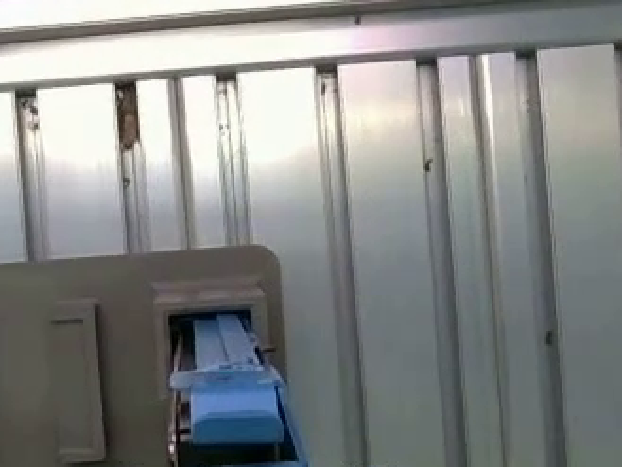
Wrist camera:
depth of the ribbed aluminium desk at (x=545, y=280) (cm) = 31.9
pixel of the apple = Not in view.
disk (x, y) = No disk in view.
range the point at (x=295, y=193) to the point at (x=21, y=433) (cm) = 14.2
